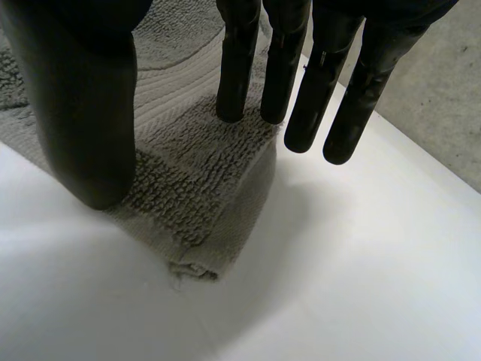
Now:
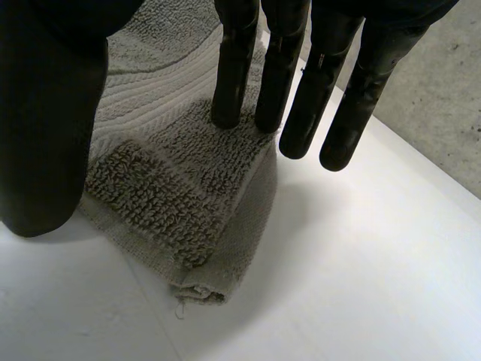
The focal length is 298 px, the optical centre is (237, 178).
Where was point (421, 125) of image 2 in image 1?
[429, 126]
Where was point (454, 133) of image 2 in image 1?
[463, 134]
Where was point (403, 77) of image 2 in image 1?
[412, 78]
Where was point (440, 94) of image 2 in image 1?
[448, 95]
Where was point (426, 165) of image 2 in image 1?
[434, 165]
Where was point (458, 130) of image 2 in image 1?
[467, 131]
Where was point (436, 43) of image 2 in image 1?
[445, 45]
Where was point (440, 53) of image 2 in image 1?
[449, 54]
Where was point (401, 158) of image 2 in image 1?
[409, 158]
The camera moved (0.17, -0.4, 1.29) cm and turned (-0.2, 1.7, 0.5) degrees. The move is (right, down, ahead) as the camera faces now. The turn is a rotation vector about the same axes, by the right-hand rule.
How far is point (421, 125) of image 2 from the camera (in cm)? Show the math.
Same point in image 1: (429, 126)
Lens distortion: small
Without the rotation = (429, 126) rotated by (0.2, -1.7, -0.5) degrees = (416, 124)
Parallax in x = 416 - 421 = -5 px, too small to triangulate
Depth ≈ 50.1 cm
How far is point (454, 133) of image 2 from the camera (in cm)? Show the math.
Same point in image 1: (463, 134)
Lens distortion: small
Without the rotation = (463, 134) rotated by (0.2, -1.7, -0.5) degrees = (449, 132)
Parallax in x = 449 - 454 = -5 px, too small to triangulate
Depth ≈ 47.3 cm
